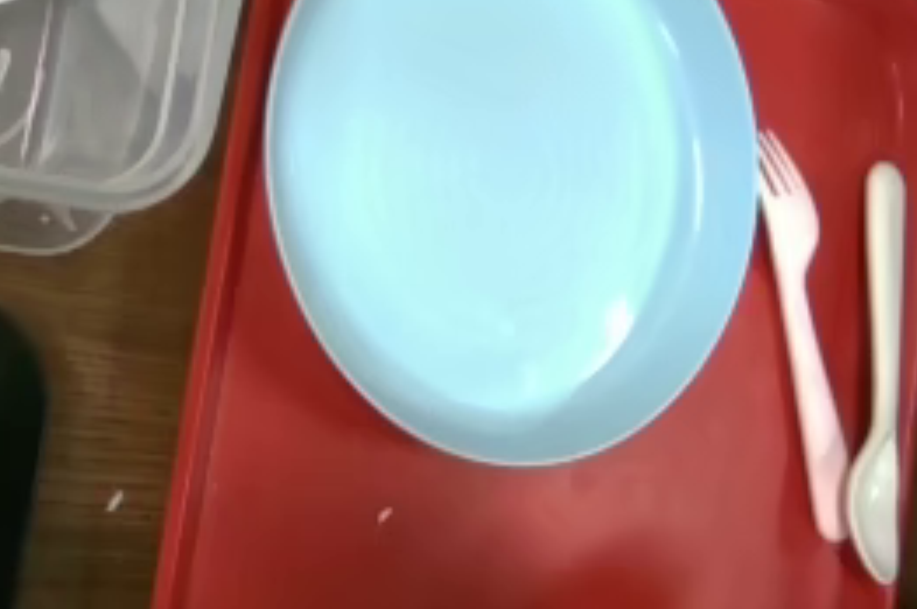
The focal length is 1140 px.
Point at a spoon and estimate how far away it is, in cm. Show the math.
Location: (869, 491)
Opposite edges: (872, 575), (880, 166)
Size in the image = √((880 - 872)² + (575 - 166)²) = 409 px
True size ≈ 15.5 cm
Depth = focal length × true size / size in the image = 1140 × 15.5 / 409 = 43.2 cm
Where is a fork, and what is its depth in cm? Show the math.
Location: (792, 215)
Opposite edges: (779, 140), (840, 541)
Size in the image = √((840 - 779)² + (541 - 140)²) = 406 px
True size ≈ 15.2 cm
Depth = focal length × true size / size in the image = 1140 × 15.2 / 406 = 42.7 cm
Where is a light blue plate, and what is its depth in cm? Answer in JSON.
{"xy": [512, 127], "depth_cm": 36.4}
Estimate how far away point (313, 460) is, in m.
0.335
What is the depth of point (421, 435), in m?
0.326
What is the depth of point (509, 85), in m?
0.363
